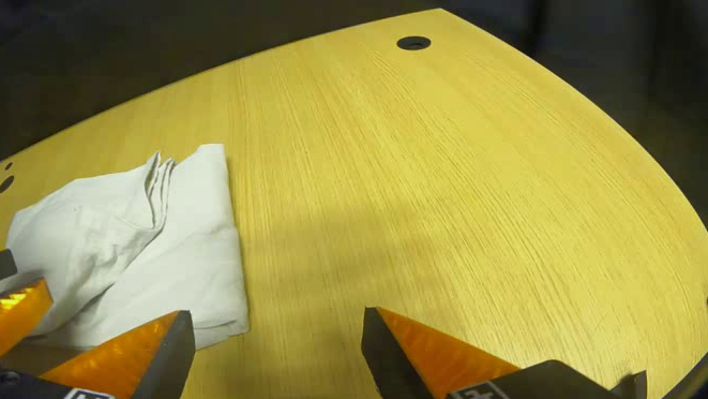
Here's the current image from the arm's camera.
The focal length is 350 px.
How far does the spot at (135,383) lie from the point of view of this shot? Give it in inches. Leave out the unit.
3
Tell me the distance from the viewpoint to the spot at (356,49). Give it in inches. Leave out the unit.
20
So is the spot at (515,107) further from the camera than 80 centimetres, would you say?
no
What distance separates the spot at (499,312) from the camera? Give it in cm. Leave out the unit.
22
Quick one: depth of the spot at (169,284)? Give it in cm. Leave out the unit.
24
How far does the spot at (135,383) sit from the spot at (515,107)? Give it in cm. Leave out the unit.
42
